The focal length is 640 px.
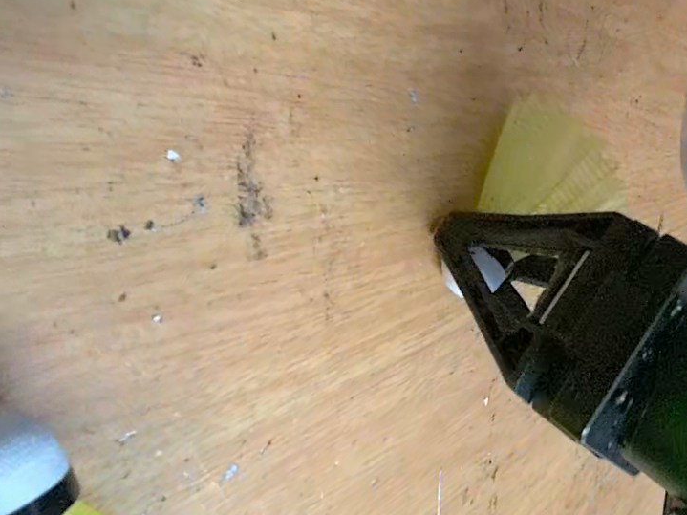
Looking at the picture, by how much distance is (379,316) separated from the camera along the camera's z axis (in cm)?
25.6

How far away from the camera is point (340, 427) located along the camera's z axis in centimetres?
25.0

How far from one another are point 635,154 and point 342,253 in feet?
0.93

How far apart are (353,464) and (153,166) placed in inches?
5.34

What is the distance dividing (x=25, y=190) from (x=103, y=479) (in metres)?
0.07

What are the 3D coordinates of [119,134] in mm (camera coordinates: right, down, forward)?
(-50, -28, 175)

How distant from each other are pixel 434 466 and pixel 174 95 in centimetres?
19.6

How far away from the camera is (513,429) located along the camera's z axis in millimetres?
356

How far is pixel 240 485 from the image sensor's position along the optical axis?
22.1 centimetres

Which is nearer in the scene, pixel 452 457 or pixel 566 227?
pixel 566 227

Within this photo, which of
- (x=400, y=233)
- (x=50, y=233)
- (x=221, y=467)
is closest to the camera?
(x=50, y=233)

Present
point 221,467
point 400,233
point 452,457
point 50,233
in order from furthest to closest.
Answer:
point 452,457 → point 400,233 → point 221,467 → point 50,233

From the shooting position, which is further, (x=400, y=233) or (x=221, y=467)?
(x=400, y=233)

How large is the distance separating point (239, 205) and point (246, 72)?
0.117ft

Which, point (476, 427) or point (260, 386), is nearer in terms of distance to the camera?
point (260, 386)

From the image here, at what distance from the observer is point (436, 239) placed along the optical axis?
0.880ft

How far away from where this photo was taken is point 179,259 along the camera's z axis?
19.2 cm

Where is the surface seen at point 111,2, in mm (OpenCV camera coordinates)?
(-50, -55, 168)

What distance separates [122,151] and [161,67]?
2.2 cm

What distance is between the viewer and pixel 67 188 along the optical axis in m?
0.17

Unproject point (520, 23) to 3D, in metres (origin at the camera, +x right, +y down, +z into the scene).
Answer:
(0.082, -0.102, 0.289)

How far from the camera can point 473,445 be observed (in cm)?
32.7

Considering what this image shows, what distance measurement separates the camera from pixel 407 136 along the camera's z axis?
248 millimetres
